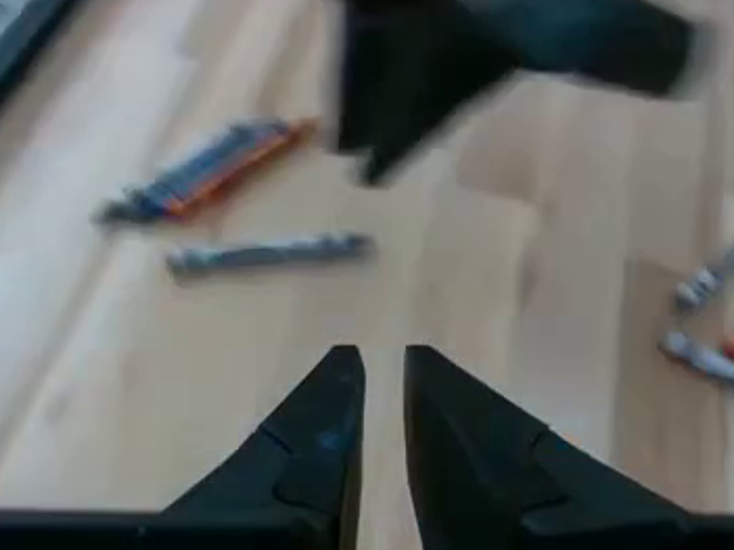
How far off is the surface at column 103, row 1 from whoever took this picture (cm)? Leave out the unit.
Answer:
39.8
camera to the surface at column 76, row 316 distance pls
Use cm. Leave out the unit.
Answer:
28.8
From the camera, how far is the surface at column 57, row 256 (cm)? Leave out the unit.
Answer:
30.3
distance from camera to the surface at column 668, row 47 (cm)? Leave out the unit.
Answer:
17.1
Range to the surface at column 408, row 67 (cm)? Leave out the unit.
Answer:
22.1
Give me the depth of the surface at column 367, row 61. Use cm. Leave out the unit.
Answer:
25.3
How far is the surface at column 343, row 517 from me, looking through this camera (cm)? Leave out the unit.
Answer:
6.4
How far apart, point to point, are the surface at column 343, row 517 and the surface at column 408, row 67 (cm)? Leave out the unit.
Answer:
18.2
